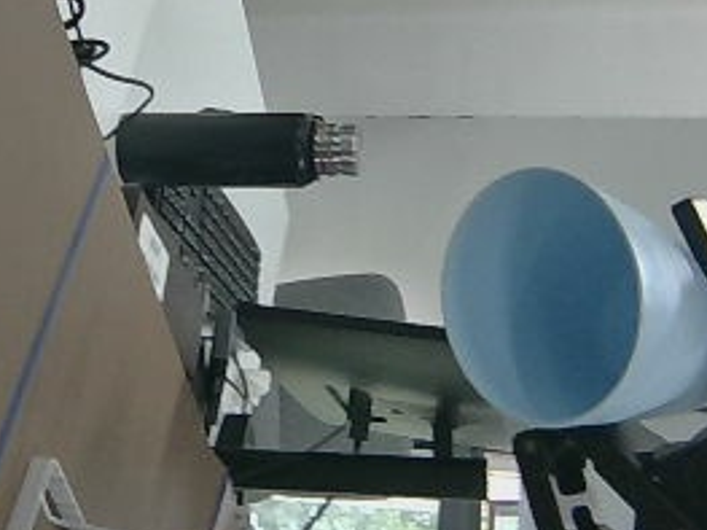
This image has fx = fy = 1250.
Q1. How far is point (555, 47) away from point (25, 337) (millimetres)? A rough figure will do.
A1. around 1995 millimeters

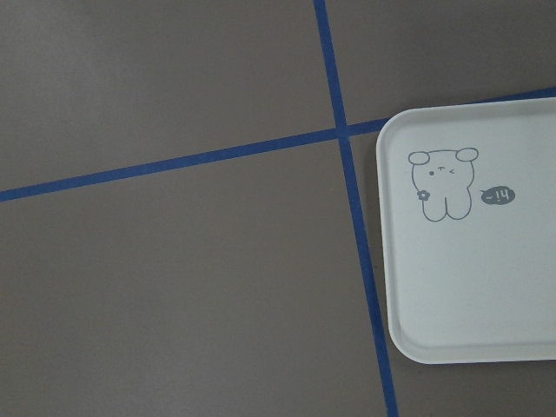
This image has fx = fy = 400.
Q2. How far is point (314, 62) away from point (391, 109) (millimetres)? A rough figure will do.
A2. around 82 millimeters

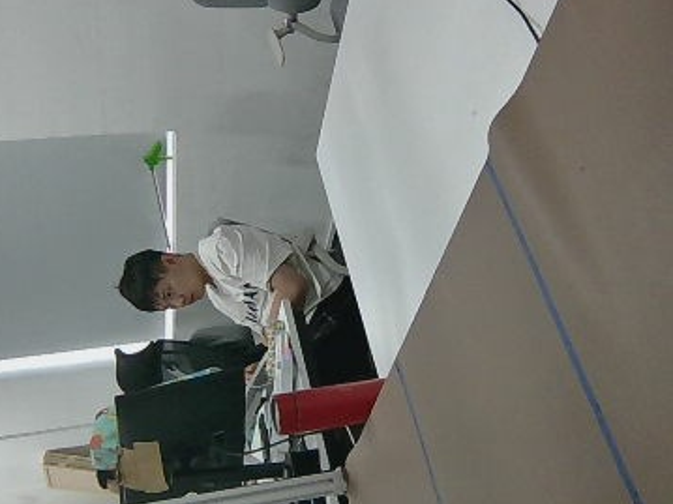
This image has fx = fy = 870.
Q3. How far is point (501, 148) away from point (441, 441) (millimetres)? A rough figure will do.
A3. around 392 millimeters

